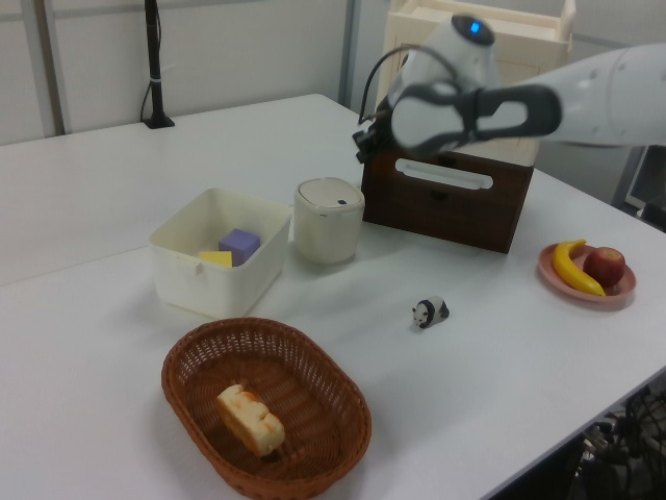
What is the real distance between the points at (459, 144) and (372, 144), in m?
0.26
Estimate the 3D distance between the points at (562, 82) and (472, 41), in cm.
19.3
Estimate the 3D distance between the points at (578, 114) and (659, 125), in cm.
8.7
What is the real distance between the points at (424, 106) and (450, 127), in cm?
4.8
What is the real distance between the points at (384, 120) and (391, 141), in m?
0.08
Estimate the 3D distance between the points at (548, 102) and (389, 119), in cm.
35.6
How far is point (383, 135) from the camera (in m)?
1.09
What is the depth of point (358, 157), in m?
1.17
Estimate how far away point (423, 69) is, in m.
0.93
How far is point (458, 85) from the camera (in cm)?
87.7
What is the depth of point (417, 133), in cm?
85.2
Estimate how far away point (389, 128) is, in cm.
104.8
